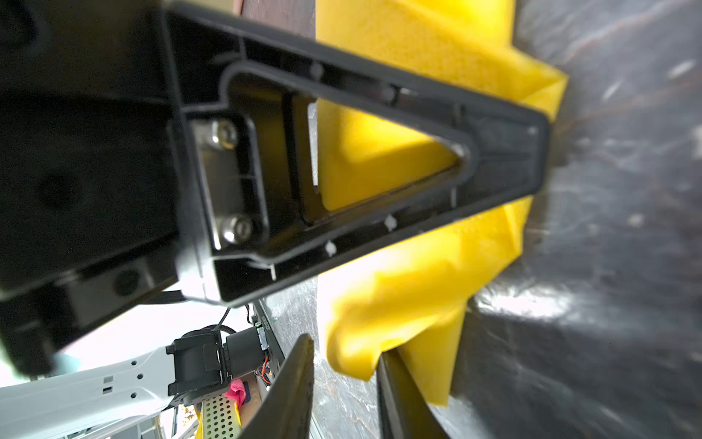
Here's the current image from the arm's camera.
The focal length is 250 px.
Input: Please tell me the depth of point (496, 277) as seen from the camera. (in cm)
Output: 6.8 cm
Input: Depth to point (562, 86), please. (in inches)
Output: 1.9 in
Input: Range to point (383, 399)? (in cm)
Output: 8.0 cm
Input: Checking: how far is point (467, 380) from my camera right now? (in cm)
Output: 8.1 cm
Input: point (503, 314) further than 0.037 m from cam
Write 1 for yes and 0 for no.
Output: 1
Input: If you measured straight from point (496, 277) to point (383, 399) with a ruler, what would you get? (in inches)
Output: 2.0 in
